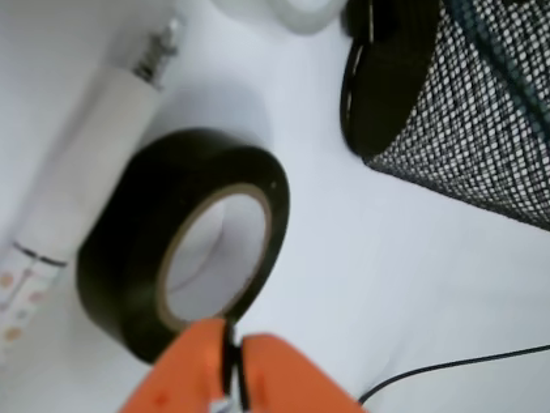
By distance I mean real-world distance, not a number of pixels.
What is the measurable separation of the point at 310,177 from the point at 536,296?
54.0 centimetres

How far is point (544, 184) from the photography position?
148mm

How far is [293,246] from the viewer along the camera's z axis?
19.0 centimetres

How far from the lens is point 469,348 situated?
681mm

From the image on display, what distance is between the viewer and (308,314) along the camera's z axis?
9.40 inches

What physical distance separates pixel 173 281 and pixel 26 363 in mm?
42

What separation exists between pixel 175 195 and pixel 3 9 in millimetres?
44

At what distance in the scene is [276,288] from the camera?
0.192m

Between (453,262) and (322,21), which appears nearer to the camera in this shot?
(322,21)

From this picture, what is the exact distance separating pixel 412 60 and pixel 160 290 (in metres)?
0.120

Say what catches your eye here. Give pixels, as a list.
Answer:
- black tape roll (183, 243)

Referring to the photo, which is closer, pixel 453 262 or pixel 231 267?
pixel 231 267

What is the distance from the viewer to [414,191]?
31.4cm

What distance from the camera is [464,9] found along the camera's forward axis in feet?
0.504

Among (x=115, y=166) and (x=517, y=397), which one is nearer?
(x=115, y=166)

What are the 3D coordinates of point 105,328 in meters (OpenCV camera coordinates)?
(-0.040, 0.029, 0.105)

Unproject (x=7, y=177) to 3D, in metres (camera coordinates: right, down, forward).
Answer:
(-0.048, -0.005, 0.080)

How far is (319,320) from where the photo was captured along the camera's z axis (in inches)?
10.15
